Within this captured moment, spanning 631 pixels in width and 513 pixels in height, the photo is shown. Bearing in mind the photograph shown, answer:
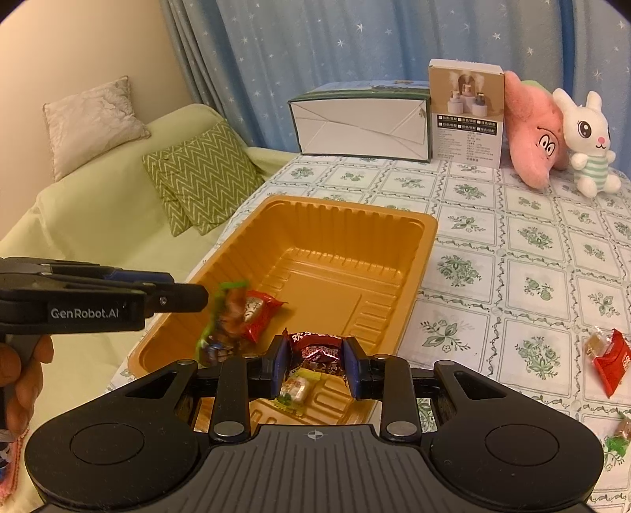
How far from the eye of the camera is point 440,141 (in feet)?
1.53

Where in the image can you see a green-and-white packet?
(219, 320)

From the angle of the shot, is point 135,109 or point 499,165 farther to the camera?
point 135,109

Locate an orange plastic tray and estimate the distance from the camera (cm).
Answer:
(355, 209), 32.1 cm

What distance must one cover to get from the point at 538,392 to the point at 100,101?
5.170 feet

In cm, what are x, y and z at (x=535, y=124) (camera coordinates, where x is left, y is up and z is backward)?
(-38.6, 26.0, -35.7)

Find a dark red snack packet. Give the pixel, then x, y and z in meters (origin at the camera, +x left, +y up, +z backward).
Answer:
(318, 347), at (-0.002, -0.035, -0.137)

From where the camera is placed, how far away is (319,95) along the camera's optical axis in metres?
0.51

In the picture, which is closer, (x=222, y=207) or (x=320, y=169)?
(x=320, y=169)

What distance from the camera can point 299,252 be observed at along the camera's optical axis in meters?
0.39

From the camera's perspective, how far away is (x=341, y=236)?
1.138 ft

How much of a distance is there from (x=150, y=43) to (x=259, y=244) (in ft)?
4.95

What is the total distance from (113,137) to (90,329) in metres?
1.23

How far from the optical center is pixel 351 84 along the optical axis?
1.822 ft

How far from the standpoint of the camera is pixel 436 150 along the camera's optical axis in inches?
19.13

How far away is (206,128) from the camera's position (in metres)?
1.16

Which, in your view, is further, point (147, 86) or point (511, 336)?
point (147, 86)

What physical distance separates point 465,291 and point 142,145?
126.9 centimetres

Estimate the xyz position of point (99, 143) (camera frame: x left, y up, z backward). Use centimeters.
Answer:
(87.2, 53.0, -88.0)

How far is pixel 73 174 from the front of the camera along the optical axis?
84.9cm
